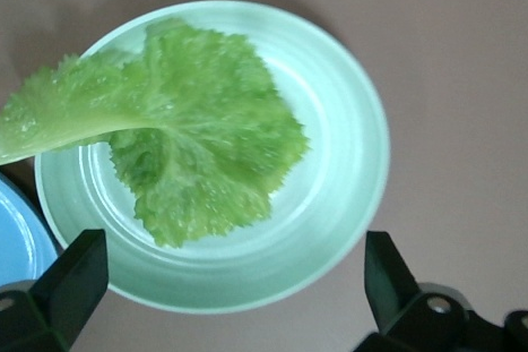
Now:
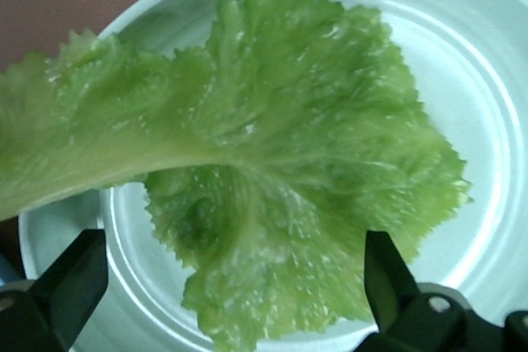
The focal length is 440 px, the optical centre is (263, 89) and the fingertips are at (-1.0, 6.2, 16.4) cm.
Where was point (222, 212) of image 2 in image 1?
[157, 159]
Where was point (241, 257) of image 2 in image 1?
[166, 182]
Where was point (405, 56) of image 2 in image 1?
[264, 63]
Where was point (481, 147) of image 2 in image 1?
[312, 117]
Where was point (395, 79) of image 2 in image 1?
[259, 77]
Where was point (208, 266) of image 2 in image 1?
[147, 189]
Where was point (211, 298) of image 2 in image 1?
[150, 208]
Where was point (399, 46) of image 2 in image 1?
[261, 57]
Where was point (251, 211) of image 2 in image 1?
[171, 155]
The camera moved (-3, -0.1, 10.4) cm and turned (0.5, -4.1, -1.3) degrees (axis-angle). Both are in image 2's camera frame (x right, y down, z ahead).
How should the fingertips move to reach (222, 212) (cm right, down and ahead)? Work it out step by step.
Match in image 1: (157, 159)
Lens distortion: small
Without the rotation = (157, 159) rotated by (-0.5, 4.1, 1.3) degrees = (188, 160)
Shift in y = 160 − 212 = -52 px
Pixels from centre = 160 − 89 = 71 px
Depth = (focal length × move down − pixels from centre × move ahead) / shift = (440 × (-0.1) − 71 × 10.4) / (-52) = (-44 − 738.4) / (-52) = -782.4 / (-52) = 15.0 cm
Right of the camera = (x − centre x) × depth / focal length = (222 − 263) × 15.0 / 440 = -1.4 cm
Down from the camera = (y − centre y) × depth / focal length = (212 − 89) × 15.0 / 440 = 4.2 cm
Offset = (right, down, depth) − fingertips = (-1.4, 4.2, 15.0) − (-1.0, 6.2, 16.4) = (-0.4, -2.0, -1.4) cm
Would closing now pinch that exact spot? no
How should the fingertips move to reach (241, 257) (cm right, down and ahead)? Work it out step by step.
Match in image 1: (166, 182)
Lens distortion: small
Without the rotation = (166, 182) rotated by (-0.5, 4.1, 1.3) degrees = (196, 183)
Shift in y = 183 − 257 = -74 px
Pixels from centre = 183 − 89 = 94 px
Depth = (focal length × move down − pixels from centre × move ahead) / shift = (440 × (-0.1) − 94 × 10.4) / (-74) = (-44 − 977.6) / (-74) = -1021.6 / (-74) = 13.8 cm
Right of the camera = (x − centre x) × depth / focal length = (241 − 263) × 13.8 / 440 = -0.7 cm
Down from the camera = (y − centre y) × depth / focal length = (257 − 89) × 13.8 / 440 = 5.3 cm
Offset = (right, down, depth) − fingertips = (-0.7, 5.3, 13.8) − (-1.0, 6.2, 16.4) = (0.3, -0.9, -2.6) cm
Would closing now pinch that exact spot? maybe
